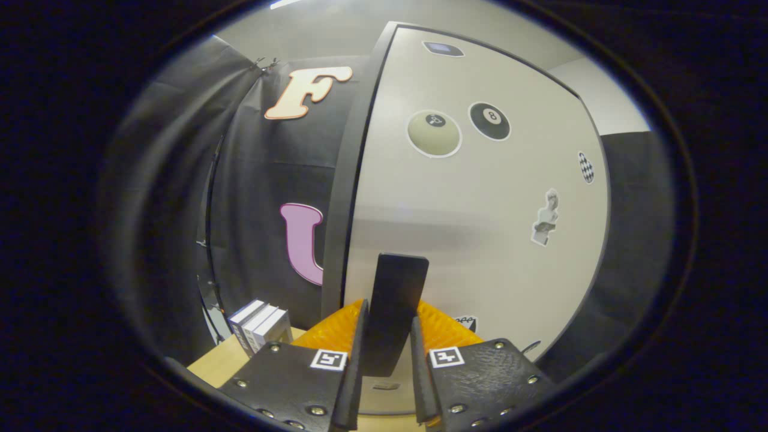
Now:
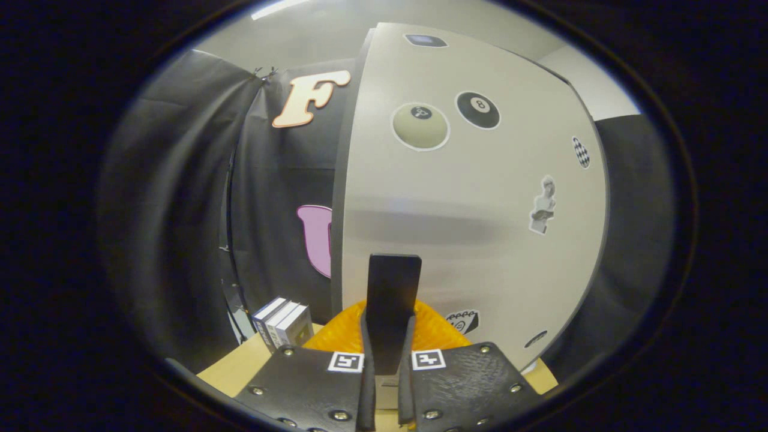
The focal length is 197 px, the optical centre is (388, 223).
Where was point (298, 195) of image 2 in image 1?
[283, 192]
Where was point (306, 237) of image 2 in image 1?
[288, 237]
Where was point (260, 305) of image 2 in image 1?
[236, 306]
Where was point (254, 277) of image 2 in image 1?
[231, 276]
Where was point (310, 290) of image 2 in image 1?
[290, 294]
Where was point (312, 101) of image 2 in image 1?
[309, 94]
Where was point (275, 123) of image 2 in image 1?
[267, 115]
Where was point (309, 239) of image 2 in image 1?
[291, 239]
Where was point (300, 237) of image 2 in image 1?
[282, 237]
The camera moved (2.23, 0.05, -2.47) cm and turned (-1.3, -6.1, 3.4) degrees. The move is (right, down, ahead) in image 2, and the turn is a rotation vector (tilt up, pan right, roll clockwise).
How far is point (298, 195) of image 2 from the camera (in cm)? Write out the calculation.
Match in image 1: (283, 192)
Lens distortion: too large to triangulate
Depth ≈ 53.2 cm
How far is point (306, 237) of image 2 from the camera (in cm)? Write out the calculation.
Match in image 1: (288, 237)
Lens distortion: too large to triangulate
Depth ≈ 54.0 cm
